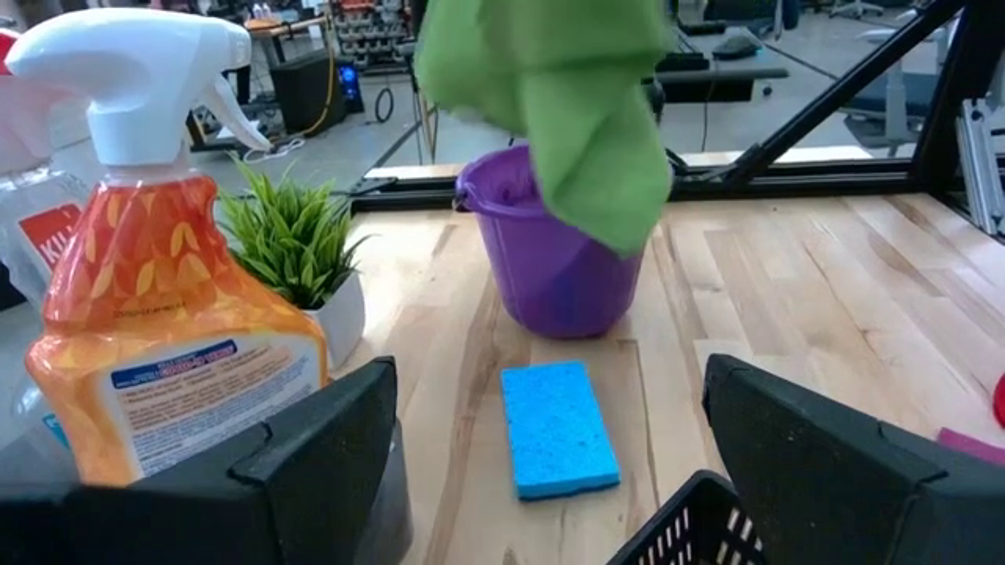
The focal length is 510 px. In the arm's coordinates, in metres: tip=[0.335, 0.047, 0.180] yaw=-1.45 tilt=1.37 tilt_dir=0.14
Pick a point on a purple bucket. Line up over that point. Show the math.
Purple bucket: pixel (567, 258)
Going straight down, the gripper lands: below the picture
Gap right in the picture ≈ 0.022 m
Gap up in the picture ≈ 0.235 m
Picture right, in the arm's axes = (cos(yaw), sin(yaw)) = (cos(-1.45), sin(-1.45)) = (0.121, -0.993)
Picture up, in the arm's axes = (-sin(yaw), cos(yaw)) = (0.993, 0.121)
Move = gap right × picture right + gap up × picture up = 0.022 × (0.121, -0.993) + 0.235 × (0.993, 0.121) = (0.236, 0.007) m
Target = tip + move = (0.335, 0.047) + (0.236, 0.007) = (0.571, 0.054) m
Distance to move = √(0.236² + 0.007²) = 0.236 m
Lined up before the move (within 0.02 m)? 0.236 ≥ 0.02, so no
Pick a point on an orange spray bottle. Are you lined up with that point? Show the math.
Orange spray bottle: pixel (149, 314)
Going straight down, the gripper lands: below the picture
Gap right in the picture ≈ -0.155 m
Gap up in the picture ≈ 0.081 m
Picture right, in the arm's axes = (cos(yaw), sin(yaw)) = (cos(-1.45), sin(-1.45)) = (0.121, -0.993)
Picture up, in the arm's axes = (-sin(yaw), cos(yaw)) = (0.993, 0.121)
Move = gap right × picture right + gap up × picture up = -0.155 × (0.121, -0.993) + 0.081 × (0.993, 0.121) = (0.062, 0.164) m
Target = tip + move = (0.335, 0.047) + (0.062, 0.164) = (0.397, 0.211) m
Distance to move = √(0.062² + 0.164²) = 0.175 m
Lined up (within 0.02 m)? 0.175 ≥ 0.02, so no
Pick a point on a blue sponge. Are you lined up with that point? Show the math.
Blue sponge: pixel (559, 427)
Going straight down, the gripper lands: below the picture
Gap right in the picture ≈ 0.006 m
Gap up in the picture ≈ 0.151 m
Picture right, in the arm's axes = (cos(yaw), sin(yaw)) = (cos(-1.45), sin(-1.45)) = (0.121, -0.993)
Picture up, in the arm's axes = (-sin(yaw), cos(yaw)) = (0.993, 0.121)
Move = gap right × picture right + gap up × picture up = 0.006 × (0.121, -0.993) + 0.151 × (0.993, 0.121) = (0.151, 0.012) m
Target = tip + move = (0.335, 0.047) + (0.151, 0.012) = (0.486, 0.059) m
Distance to move = √(0.151² + 0.012²) = 0.151 m
Lined up (within 0.02 m)? 0.151 ≥ 0.02, so no
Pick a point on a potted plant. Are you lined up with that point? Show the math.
Potted plant: pixel (299, 250)
Going straight down, the gripper lands: below the picture
Gap right in the picture ≈ -0.168 m
Gap up in the picture ≈ 0.240 m
Picture right, in the arm's axes = (cos(yaw), sin(yaw)) = (cos(-1.45), sin(-1.45)) = (0.121, -0.993)
Picture up, in the arm's axes = (-sin(yaw), cos(yaw)) = (0.993, 0.121)
Move = gap right × picture right + gap up × picture up = -0.168 × (0.121, -0.993) + 0.240 × (0.993, 0.121) = (0.218, 0.196) m
Target = tip + move = (0.335, 0.047) + (0.218, 0.196) = (0.553, 0.243) m
Distance to move = √(0.218² + 0.196²) = 0.293 m
Lined up (within 0.02 m)? 0.293 ≥ 0.02, so no
